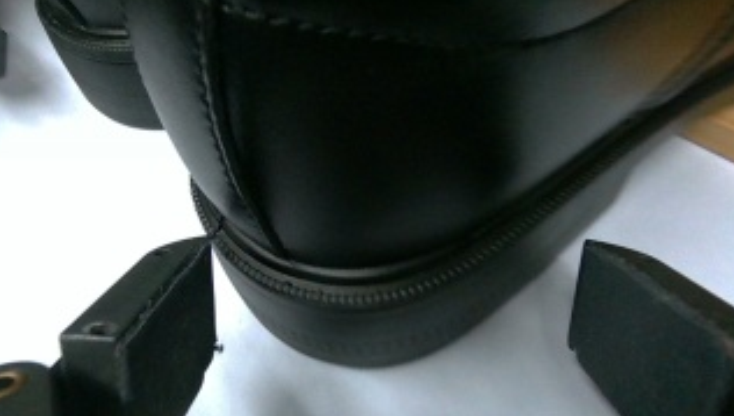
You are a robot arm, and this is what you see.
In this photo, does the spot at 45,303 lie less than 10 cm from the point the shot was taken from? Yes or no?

no

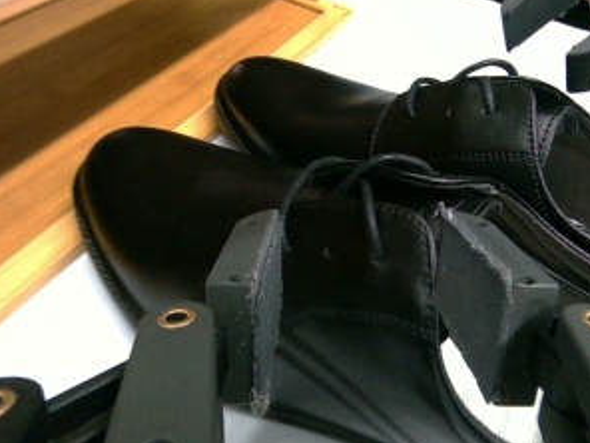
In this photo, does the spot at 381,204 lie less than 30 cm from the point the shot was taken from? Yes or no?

yes

